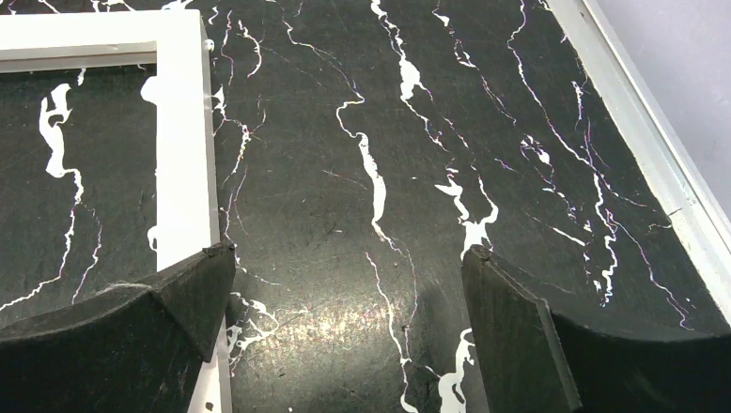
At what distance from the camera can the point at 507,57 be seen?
242mm

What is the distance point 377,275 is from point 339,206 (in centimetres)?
3.7

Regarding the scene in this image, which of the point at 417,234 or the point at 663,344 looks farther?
the point at 417,234

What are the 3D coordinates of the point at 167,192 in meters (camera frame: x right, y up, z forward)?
(-0.082, 0.006, 0.168)

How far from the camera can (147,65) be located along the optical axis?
209mm

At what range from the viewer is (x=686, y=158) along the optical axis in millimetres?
249

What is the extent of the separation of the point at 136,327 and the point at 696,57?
32.2cm

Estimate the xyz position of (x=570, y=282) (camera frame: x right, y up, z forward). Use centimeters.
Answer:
(9.6, -3.6, 19.0)

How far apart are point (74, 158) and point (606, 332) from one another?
0.704 ft

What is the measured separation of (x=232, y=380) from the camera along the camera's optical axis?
0.517 feet

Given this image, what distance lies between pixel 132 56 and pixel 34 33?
0.137 ft

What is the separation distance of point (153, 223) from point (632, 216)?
23.4 centimetres

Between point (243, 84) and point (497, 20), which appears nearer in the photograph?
point (243, 84)

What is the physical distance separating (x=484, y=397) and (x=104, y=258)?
168mm

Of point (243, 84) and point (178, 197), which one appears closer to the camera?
point (178, 197)

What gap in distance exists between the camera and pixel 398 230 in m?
0.191

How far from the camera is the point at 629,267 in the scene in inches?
7.76

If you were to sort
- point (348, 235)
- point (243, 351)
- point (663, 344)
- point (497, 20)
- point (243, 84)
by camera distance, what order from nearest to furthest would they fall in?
point (663, 344), point (243, 351), point (348, 235), point (243, 84), point (497, 20)

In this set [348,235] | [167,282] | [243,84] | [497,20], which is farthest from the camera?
[497,20]

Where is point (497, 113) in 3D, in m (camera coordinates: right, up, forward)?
(0.073, 0.052, 0.225)

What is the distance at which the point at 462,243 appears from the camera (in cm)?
19.2

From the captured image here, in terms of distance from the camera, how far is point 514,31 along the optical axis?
0.252 metres

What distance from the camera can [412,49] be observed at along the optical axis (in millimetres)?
236
